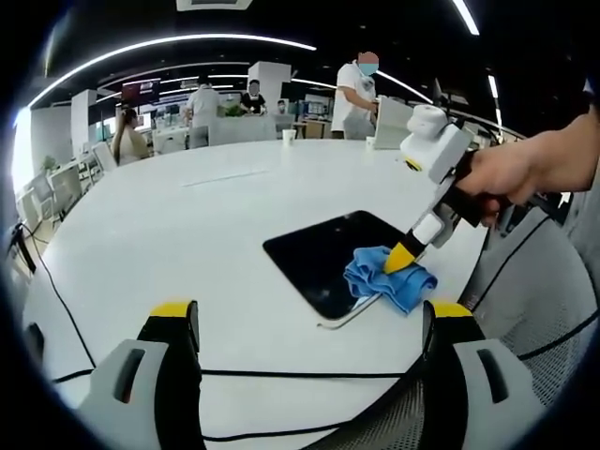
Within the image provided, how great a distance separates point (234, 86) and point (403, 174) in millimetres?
5782

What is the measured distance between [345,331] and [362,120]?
177.5 centimetres

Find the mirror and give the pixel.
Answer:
(328,258)

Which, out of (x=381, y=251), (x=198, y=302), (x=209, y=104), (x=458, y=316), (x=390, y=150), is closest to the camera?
(x=458, y=316)

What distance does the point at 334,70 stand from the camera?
436.4cm

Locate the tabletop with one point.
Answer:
(169,234)

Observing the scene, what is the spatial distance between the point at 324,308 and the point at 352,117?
5.600 feet

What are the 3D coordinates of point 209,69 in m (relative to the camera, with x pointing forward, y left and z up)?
(3.642, 2.695, 4.264)

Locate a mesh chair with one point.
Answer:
[534, 291]

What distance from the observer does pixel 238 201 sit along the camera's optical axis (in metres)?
0.417

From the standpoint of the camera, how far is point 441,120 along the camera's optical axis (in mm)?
145

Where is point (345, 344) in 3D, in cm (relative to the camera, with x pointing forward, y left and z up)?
(16.8, -3.7, -11.6)

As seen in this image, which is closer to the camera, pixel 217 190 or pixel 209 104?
pixel 217 190

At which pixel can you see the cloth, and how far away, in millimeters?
(386, 277), 217 millimeters

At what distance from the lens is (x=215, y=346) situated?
15.1 centimetres

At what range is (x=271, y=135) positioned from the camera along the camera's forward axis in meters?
1.205

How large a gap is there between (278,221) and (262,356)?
0.783 feet

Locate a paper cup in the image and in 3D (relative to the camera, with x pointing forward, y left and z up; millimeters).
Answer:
[287, 137], at (989, 112, 476)

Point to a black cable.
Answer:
[282,374]

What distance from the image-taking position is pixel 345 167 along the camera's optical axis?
2.337ft

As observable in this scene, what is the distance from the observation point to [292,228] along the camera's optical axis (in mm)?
335

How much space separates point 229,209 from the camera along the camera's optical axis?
1.245 feet

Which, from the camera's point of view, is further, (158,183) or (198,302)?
(158,183)
